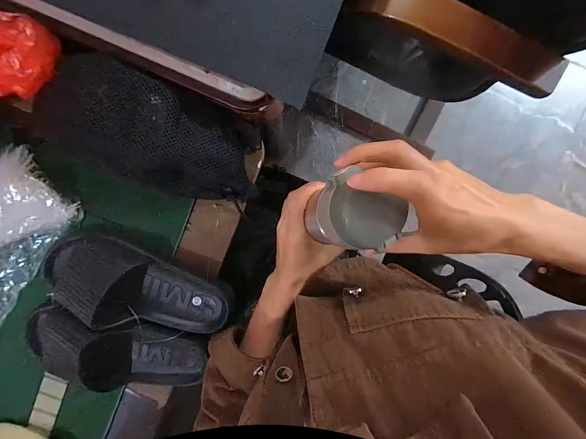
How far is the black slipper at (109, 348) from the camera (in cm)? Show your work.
Opposite edges: (26, 336), (203, 373)
True size across the view: about 26.3 cm
Size in pixels = sqrt((203 - 26)^2 + (373 - 336)^2) = 181 px
Focal length: about 270 px
Depth = focal length * true size / size in pixels = 270 * 26.3 / 181 = 39.2 cm
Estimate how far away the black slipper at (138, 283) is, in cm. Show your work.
Opposite edges: (49, 256), (217, 331)
True size across the view: about 25.4 cm
Size in pixels = sqrt((217 - 49)^2 + (331 - 256)^2) = 184 px
Depth = focal length * true size / size in pixels = 270 * 25.4 / 184 = 37.3 cm
